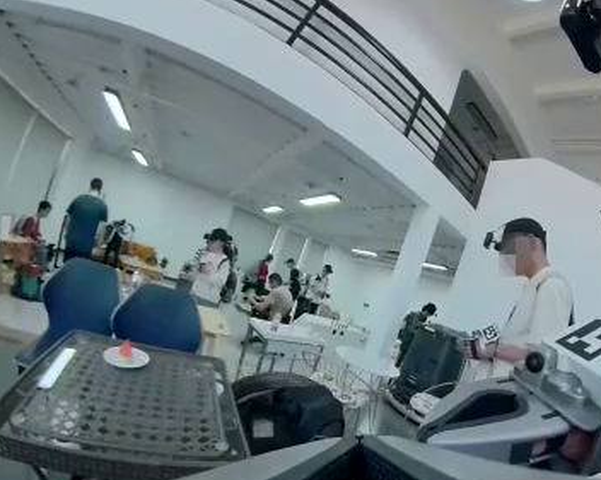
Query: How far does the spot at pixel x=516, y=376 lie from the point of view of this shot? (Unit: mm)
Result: about 137 mm
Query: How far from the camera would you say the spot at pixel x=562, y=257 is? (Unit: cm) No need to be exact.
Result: about 203 cm
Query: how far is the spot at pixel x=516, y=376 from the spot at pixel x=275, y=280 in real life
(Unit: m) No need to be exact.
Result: about 3.97 m
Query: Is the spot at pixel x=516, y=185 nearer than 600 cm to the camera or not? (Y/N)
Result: Y
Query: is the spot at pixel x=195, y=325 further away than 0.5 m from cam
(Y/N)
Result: Y
